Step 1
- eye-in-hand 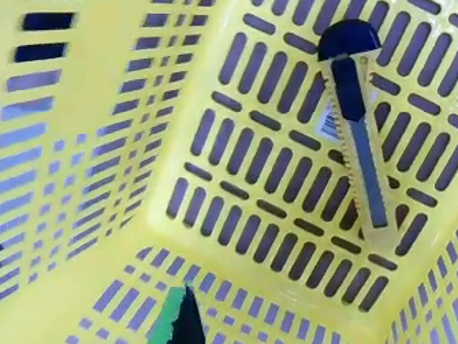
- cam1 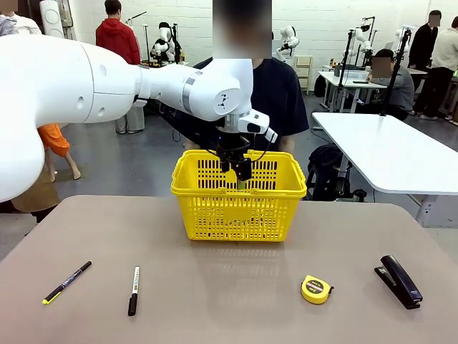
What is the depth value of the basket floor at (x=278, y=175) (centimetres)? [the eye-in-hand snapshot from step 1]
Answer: ~31.9 centimetres
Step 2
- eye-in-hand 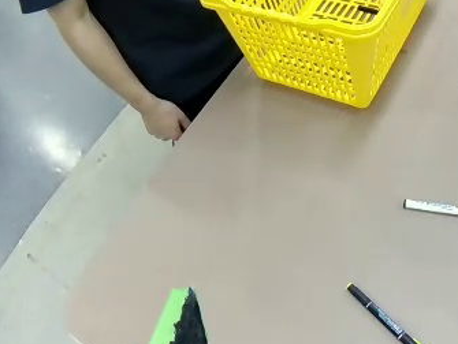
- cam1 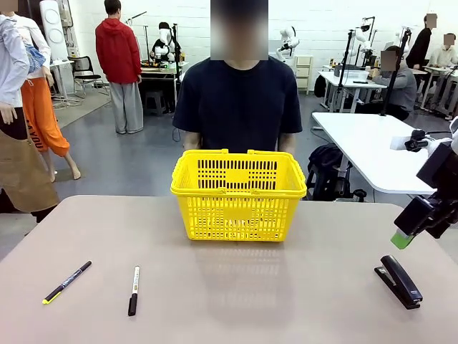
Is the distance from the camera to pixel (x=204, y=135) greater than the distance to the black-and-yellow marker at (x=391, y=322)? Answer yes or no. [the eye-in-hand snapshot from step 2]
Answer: yes
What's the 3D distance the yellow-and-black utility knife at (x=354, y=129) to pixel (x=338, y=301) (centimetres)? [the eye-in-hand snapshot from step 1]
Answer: ~13.1 centimetres
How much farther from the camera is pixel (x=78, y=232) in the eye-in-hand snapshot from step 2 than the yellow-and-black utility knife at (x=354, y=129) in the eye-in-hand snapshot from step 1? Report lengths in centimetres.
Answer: 156.9 centimetres
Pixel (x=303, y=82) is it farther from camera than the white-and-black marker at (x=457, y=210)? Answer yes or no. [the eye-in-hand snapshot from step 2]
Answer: yes
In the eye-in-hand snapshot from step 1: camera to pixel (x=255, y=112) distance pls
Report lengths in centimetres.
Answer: ~30.9 centimetres
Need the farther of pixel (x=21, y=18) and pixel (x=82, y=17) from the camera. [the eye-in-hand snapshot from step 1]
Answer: pixel (x=82, y=17)
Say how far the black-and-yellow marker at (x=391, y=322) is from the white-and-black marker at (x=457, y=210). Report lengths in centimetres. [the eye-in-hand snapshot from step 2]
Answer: ~16.3 centimetres
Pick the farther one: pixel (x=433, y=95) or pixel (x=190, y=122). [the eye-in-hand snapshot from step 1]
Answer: pixel (x=190, y=122)
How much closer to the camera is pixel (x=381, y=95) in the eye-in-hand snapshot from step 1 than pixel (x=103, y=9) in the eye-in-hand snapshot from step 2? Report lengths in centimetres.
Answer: 53.9 centimetres
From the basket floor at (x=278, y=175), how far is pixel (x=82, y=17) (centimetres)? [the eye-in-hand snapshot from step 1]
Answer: ~17.4 centimetres
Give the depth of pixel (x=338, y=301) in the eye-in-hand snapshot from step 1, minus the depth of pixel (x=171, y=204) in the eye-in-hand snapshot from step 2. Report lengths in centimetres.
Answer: -34.8 centimetres
